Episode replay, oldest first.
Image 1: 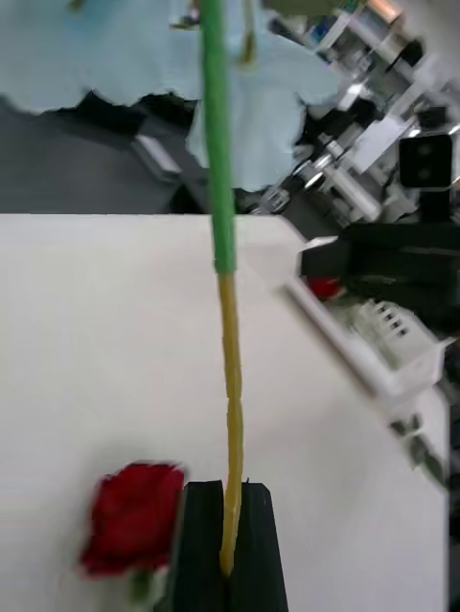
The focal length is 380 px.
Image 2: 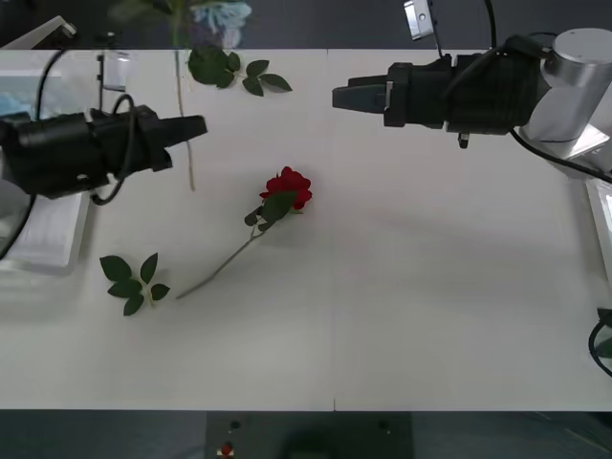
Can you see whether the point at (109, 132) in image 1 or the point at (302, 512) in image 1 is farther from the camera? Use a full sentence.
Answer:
Comparing the point at (302, 512) in image 1 and the point at (109, 132) in image 1, the more distant object is the point at (109, 132) in image 1.
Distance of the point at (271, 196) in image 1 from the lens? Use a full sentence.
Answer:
As far as I can tell, the point at (271, 196) in image 1 is 2123 millimeters from the camera.
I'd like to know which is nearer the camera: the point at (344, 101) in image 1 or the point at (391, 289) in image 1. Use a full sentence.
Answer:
Between the point at (391, 289) in image 1 and the point at (344, 101) in image 1, the nearer to the camera turns out to be the point at (391, 289) in image 1.
